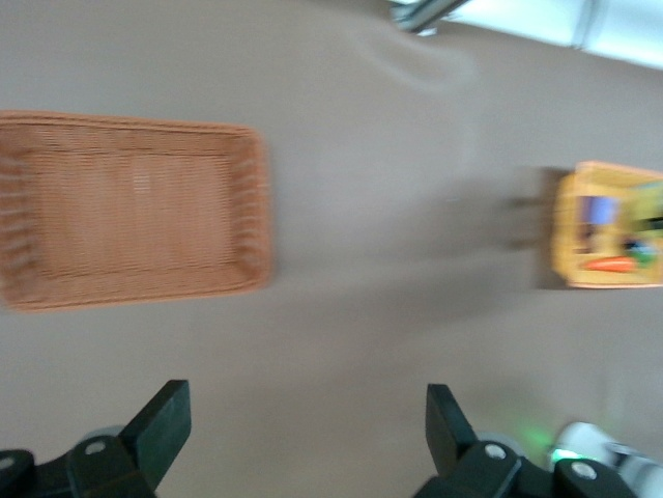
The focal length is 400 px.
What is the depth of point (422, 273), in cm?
80.4
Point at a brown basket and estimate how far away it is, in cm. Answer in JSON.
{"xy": [125, 210], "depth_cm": 57.8}
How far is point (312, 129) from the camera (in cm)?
68.8
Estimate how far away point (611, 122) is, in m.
1.009
